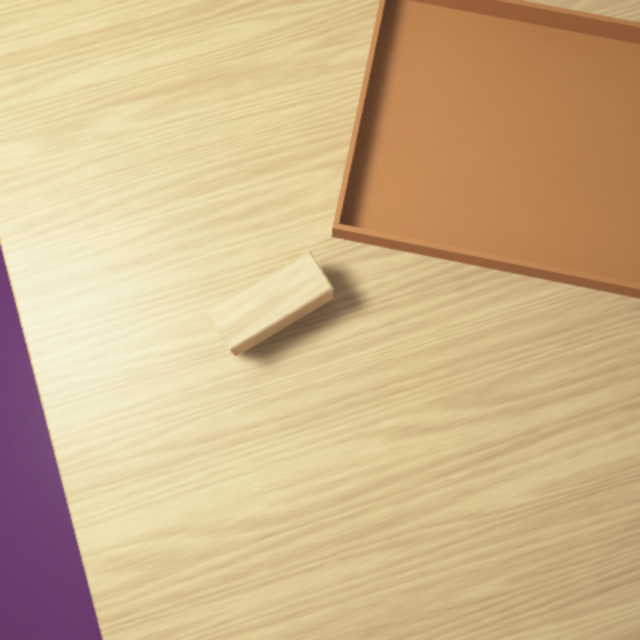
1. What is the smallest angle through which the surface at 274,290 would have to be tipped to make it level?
0°
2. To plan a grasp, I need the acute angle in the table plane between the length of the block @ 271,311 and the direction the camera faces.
56°
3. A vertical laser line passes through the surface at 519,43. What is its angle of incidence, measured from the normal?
0°
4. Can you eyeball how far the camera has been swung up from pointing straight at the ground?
9°
